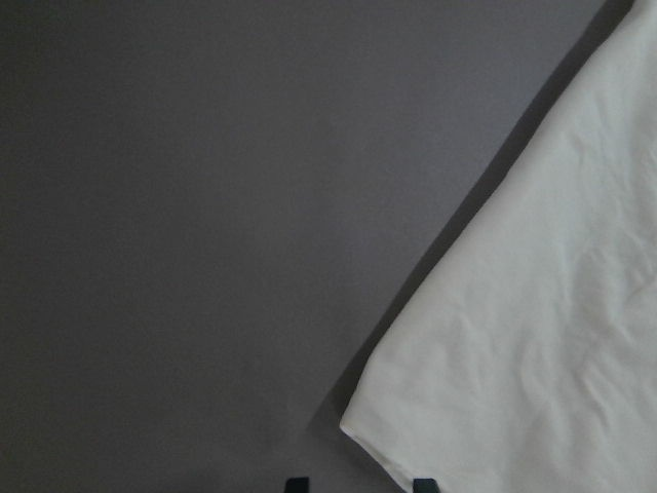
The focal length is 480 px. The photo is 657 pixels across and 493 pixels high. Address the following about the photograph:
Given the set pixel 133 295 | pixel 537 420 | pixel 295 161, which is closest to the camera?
pixel 133 295

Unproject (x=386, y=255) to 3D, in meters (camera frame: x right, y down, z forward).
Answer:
(0.024, 0.002, 0.196)

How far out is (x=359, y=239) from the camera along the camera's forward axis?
192 millimetres

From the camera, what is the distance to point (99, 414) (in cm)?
15.6

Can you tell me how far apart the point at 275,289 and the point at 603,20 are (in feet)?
0.74

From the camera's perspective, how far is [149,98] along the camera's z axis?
0.552ft

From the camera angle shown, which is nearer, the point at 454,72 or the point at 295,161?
the point at 295,161

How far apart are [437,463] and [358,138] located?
136 mm

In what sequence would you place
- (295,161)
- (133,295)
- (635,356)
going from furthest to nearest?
1. (635,356)
2. (295,161)
3. (133,295)

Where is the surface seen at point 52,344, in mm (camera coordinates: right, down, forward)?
(-88, 31, 153)

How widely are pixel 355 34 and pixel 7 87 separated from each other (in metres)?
0.13

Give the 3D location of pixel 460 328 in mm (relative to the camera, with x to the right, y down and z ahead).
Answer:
(56, 33, 203)

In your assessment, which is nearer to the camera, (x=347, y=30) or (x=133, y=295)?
(x=133, y=295)

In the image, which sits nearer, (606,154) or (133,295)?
(133,295)

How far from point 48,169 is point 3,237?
0.084 feet

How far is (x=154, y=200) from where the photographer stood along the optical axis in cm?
16.6

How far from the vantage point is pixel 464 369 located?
201mm

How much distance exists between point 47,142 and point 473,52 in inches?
7.04

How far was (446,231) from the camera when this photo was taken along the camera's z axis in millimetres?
207

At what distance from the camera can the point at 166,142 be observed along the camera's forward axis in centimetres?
16.9

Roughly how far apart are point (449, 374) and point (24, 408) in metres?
0.15

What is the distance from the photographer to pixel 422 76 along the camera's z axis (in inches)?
8.19

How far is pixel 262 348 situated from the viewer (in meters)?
0.18
